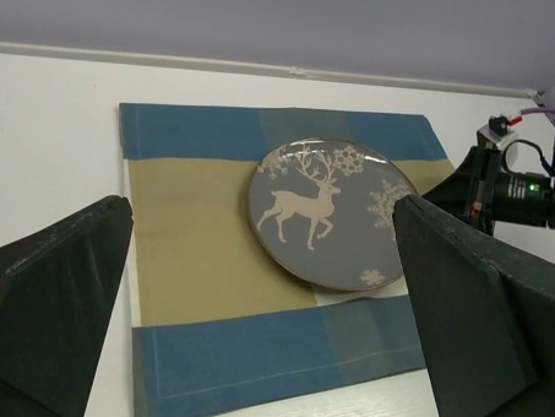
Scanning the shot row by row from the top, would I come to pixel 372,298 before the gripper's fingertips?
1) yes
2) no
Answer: 2
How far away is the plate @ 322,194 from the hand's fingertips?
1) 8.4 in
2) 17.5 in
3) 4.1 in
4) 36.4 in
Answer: 2
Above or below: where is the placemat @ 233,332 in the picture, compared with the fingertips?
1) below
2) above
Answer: 1
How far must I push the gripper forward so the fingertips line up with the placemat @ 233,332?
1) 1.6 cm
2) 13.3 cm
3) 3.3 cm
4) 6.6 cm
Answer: 4
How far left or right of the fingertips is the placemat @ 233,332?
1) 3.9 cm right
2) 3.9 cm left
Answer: 2
